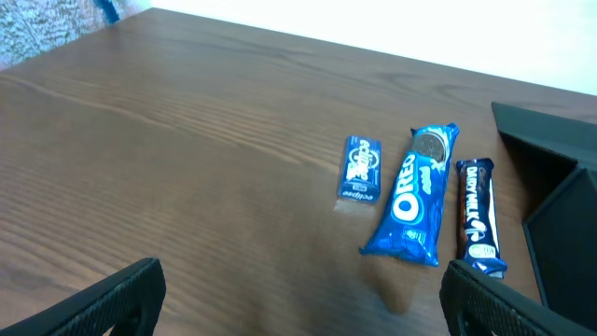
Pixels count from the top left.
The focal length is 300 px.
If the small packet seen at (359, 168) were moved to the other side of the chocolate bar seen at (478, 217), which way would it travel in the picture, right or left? Right
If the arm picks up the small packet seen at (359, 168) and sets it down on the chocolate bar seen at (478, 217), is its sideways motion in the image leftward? No
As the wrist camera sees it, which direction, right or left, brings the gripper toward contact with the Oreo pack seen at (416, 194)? Right
